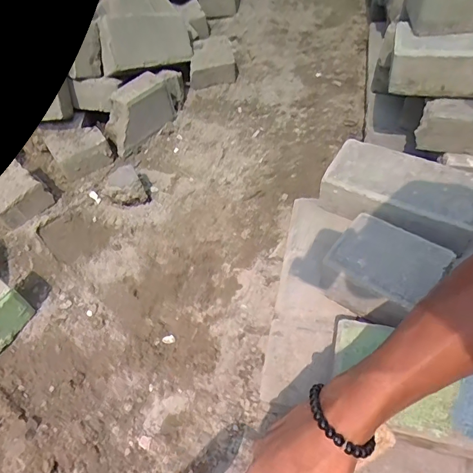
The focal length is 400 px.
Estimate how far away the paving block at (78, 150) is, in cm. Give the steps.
Opposite edges: (53, 159), (104, 136)
True size ≈ 11.9 cm
Apparent size = √((104 - 53)² + (159 - 136)²) = 56 px
Depth = focal length · true size / apparent size = 400 · 11.9 / 56 = 85.0 cm
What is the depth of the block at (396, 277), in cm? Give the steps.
Opposite edges: (329, 250), (427, 293)
True size ≈ 13.8 cm
Apparent size = √((427 - 329)² + (293 - 250)²) = 107 px
Depth = focal length · true size / apparent size = 400 · 13.8 / 107 = 51.6 cm
